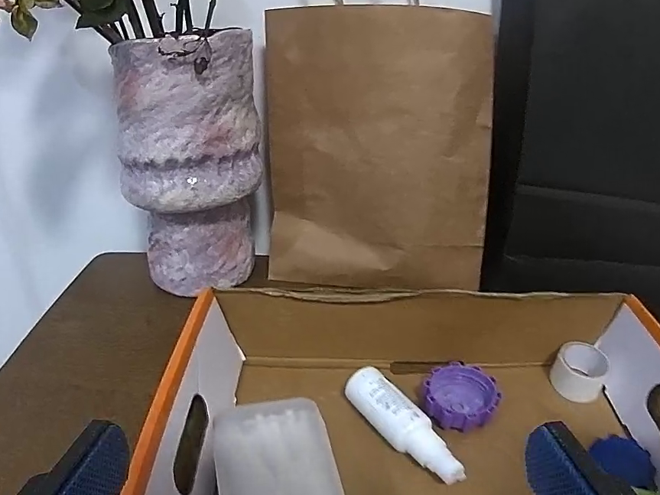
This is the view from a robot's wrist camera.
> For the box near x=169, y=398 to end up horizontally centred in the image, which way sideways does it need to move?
Right.
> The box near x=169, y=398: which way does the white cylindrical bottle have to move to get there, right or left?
Left.
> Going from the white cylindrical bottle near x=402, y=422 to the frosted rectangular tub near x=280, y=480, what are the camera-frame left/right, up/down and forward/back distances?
2.7 inches to the left; 0.6 inches down; 2.0 inches back.
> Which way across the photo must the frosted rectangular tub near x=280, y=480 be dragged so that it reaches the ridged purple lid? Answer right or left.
Right.
